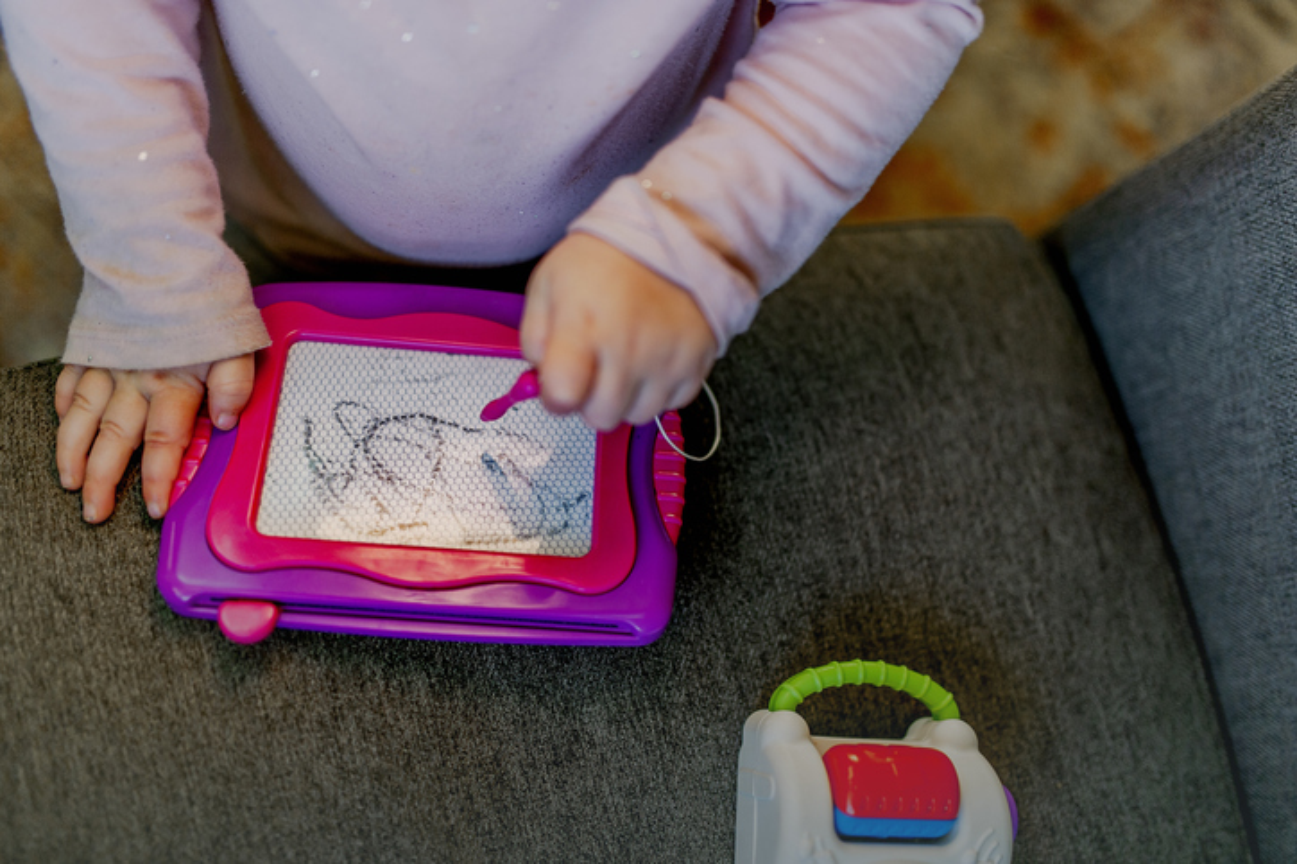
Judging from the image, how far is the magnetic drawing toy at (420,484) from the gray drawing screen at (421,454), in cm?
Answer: 1.2 cm
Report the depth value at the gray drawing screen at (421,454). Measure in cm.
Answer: 43.4 cm
